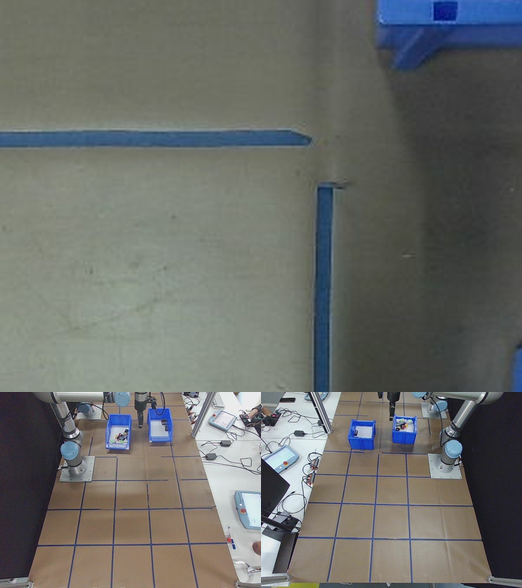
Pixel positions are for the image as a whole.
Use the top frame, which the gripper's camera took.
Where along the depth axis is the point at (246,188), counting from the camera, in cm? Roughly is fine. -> 51
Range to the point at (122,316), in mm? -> 513
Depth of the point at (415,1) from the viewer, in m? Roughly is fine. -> 0.37
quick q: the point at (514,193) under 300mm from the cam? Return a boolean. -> false
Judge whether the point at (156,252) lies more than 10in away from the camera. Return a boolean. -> true
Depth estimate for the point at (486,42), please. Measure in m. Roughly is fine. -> 0.48
